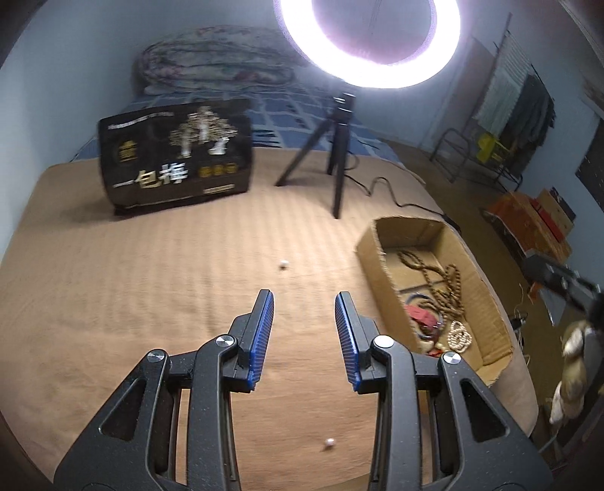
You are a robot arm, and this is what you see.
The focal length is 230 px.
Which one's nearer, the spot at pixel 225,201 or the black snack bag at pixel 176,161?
The black snack bag at pixel 176,161
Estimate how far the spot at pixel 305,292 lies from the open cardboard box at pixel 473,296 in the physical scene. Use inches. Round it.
11in
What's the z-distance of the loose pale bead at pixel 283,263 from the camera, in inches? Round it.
12in
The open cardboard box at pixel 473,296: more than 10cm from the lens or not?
Yes
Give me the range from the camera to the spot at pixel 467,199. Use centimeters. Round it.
145cm
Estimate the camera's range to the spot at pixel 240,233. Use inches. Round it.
13in
